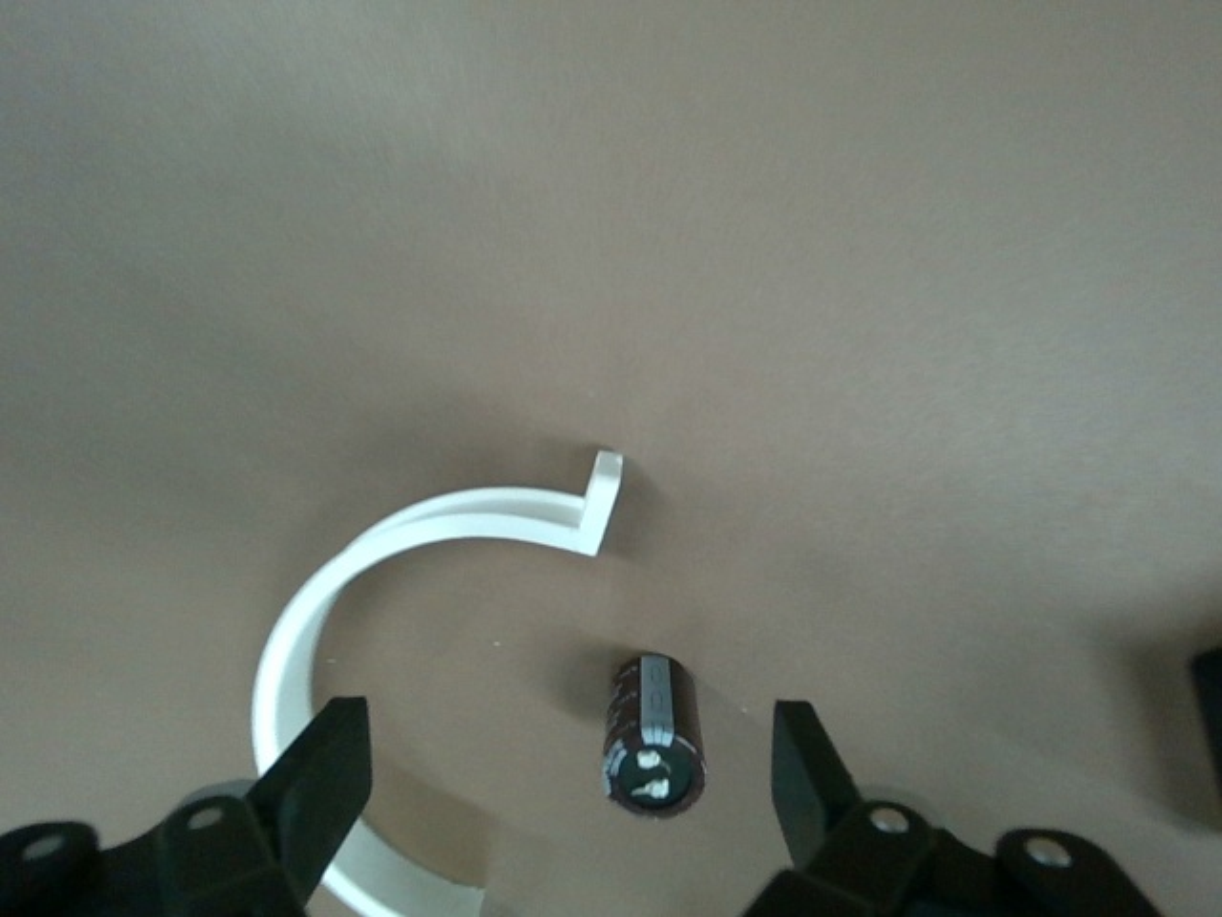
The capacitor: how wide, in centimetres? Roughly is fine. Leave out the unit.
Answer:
3
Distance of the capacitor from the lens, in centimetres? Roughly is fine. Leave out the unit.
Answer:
20
